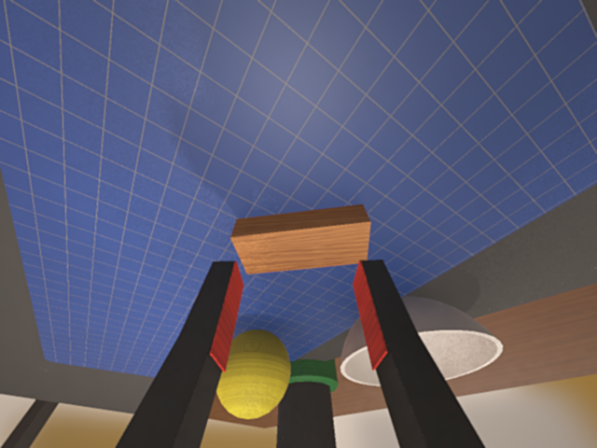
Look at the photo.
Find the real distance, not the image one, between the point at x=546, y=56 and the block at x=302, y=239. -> Just about 12.1cm.
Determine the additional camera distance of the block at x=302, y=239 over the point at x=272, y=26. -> Just about 4.2cm.
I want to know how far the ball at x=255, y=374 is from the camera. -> About 16.8cm.
